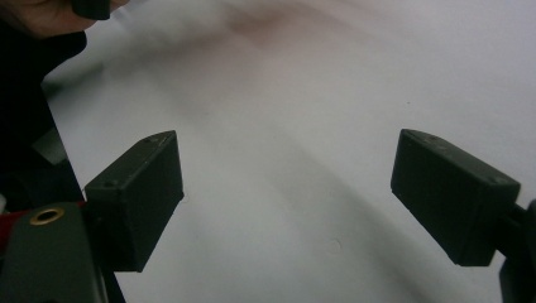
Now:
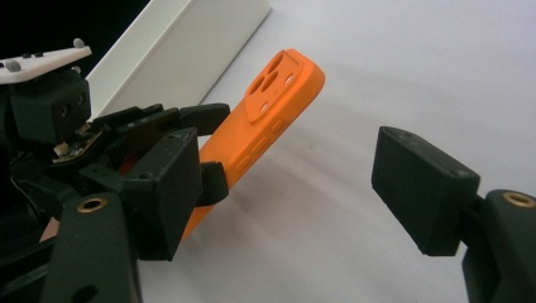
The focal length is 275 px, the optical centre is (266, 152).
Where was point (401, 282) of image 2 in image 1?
[399, 90]
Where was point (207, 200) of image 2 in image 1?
moved
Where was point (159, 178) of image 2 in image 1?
on the gripper
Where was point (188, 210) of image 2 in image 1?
on the gripper
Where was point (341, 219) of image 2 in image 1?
[344, 44]
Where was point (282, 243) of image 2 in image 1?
[274, 65]
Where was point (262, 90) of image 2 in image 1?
out of view
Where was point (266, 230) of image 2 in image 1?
[257, 56]
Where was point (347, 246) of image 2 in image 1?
[345, 65]
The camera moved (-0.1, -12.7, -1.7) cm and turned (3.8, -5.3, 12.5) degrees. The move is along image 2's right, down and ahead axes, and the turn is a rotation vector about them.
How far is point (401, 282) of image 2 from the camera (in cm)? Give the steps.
In image 1: (399, 90)
Lens distortion: small
Without the rotation = (399, 90) rotated by (-3.8, 5.3, -12.5) degrees = (414, 75)
Disparity in y = 75 − 282 = -207 px
Pixels from centre = 75 − 152 = -77 px
Depth = (focal length × move down − pixels from centre × move ahead) / disparity = (275 × (-12.7) − (-77) × (-1.7)) / (-207) = (-3492.5 − 130.9) / (-207) = -3623.4 / (-207) = 17.5 cm
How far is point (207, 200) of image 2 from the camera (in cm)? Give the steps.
In image 1: it moved, so can't triangulate
Depth ≈ 14.8 cm
